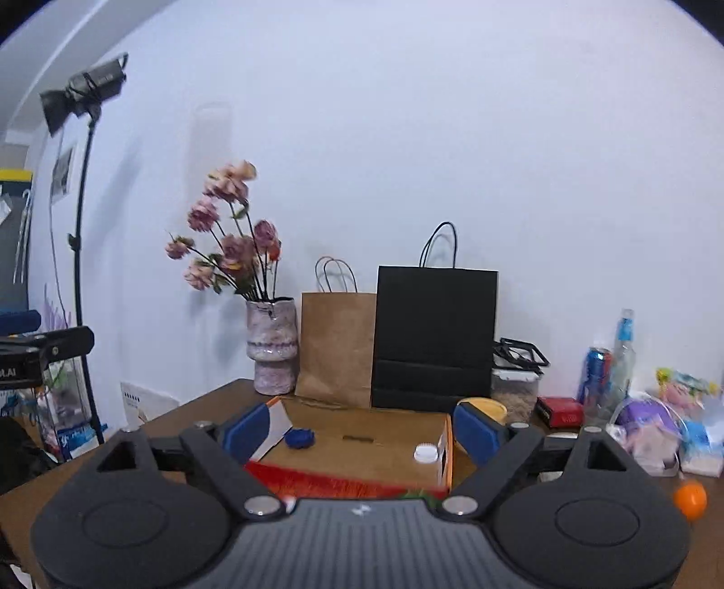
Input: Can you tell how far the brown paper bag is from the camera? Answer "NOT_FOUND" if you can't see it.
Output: about 798 millimetres
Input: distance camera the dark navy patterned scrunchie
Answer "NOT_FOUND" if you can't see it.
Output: NOT_FOUND
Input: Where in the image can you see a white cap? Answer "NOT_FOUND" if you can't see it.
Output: (426, 453)
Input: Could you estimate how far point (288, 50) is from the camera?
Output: about 778 millimetres
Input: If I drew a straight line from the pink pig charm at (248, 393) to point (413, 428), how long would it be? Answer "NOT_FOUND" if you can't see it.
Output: NOT_FOUND
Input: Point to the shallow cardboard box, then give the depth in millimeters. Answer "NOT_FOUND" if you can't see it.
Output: (362, 446), 590 millimetres
